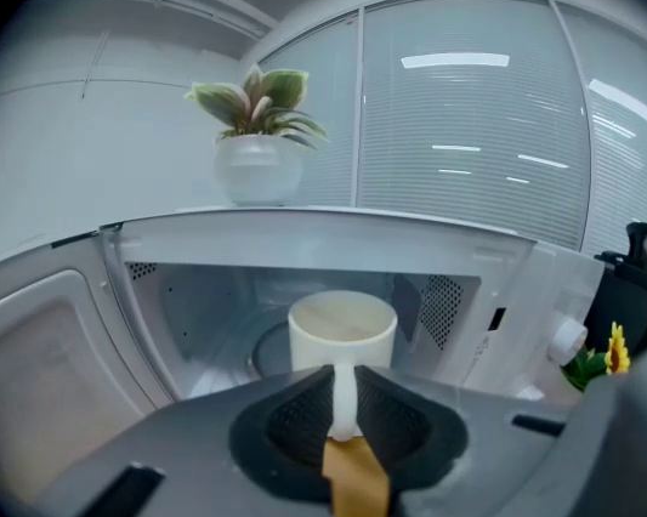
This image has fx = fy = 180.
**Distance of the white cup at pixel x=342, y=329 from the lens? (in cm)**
Approximately 14.3 cm

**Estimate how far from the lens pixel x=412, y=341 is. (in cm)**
Approximately 19.8 cm

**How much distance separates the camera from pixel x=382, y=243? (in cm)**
Approximately 9.6 cm

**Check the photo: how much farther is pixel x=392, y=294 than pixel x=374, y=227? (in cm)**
Approximately 20.3 cm

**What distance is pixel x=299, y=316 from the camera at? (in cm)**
Approximately 13.5 cm

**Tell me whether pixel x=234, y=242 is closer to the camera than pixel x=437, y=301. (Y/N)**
Y

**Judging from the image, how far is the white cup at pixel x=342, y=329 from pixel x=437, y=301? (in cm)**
Approximately 9.7 cm

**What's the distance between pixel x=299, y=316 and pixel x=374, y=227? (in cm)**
Approximately 8.6 cm

